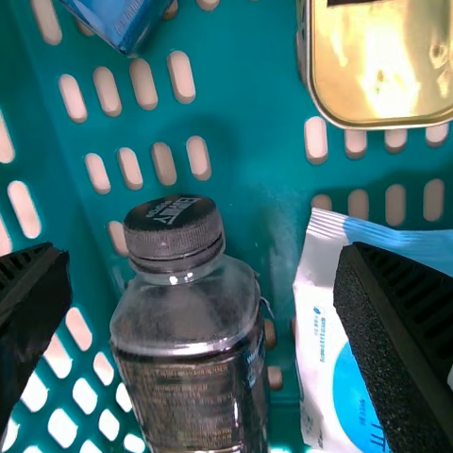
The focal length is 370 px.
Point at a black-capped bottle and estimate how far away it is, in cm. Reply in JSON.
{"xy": [186, 322], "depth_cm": 14.4}
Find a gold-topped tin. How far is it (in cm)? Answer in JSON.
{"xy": [408, 61], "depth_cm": 10.9}
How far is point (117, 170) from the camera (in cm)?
18.6
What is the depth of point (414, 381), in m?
0.066
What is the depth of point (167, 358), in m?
0.143
